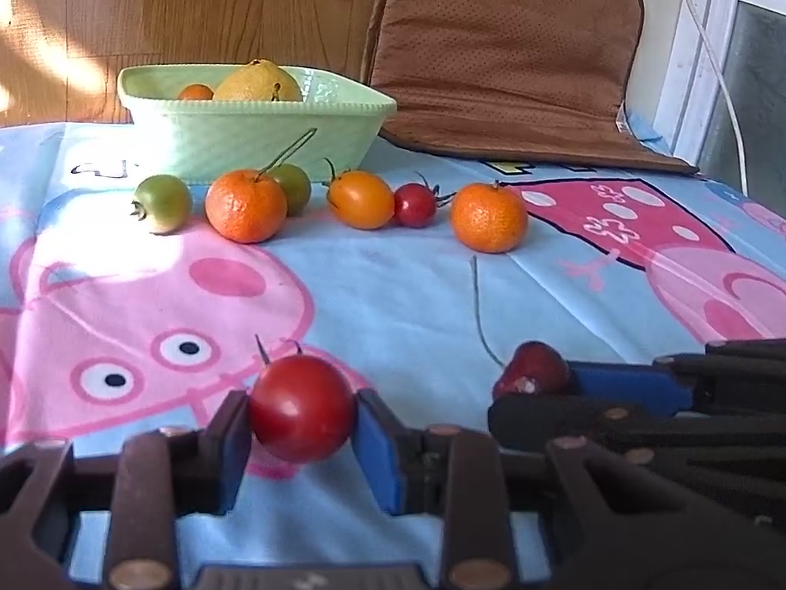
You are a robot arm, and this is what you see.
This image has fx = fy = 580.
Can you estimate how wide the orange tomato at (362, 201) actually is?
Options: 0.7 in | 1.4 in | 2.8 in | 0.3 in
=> 1.4 in
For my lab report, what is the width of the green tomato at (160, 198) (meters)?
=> 0.030 m.
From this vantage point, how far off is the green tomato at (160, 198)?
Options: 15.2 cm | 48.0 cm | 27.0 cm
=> 27.0 cm
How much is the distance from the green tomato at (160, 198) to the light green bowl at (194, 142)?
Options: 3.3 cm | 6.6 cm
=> 6.6 cm
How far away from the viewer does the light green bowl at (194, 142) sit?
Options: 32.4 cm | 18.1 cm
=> 32.4 cm
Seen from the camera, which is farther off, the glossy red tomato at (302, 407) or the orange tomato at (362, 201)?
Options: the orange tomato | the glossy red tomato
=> the orange tomato
